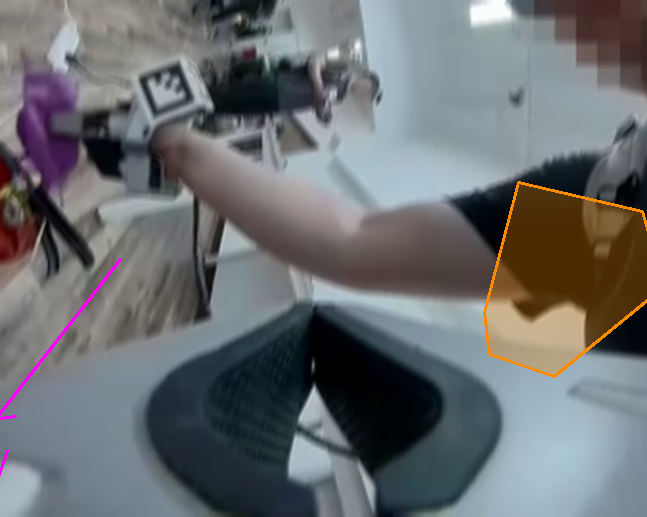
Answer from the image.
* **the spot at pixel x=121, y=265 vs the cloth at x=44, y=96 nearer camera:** the cloth at x=44, y=96
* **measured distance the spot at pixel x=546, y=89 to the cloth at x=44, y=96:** 3059 mm
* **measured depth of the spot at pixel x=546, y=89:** 1866 mm
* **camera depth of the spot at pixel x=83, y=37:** 734 mm
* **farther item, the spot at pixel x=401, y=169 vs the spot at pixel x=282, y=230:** the spot at pixel x=401, y=169
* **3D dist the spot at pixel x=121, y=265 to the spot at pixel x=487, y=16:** 3227 mm
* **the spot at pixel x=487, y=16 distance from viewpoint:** 1778 mm
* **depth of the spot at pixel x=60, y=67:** 621 mm
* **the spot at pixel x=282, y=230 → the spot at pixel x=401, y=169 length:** 2793 mm
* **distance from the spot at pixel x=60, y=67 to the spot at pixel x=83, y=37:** 299 mm
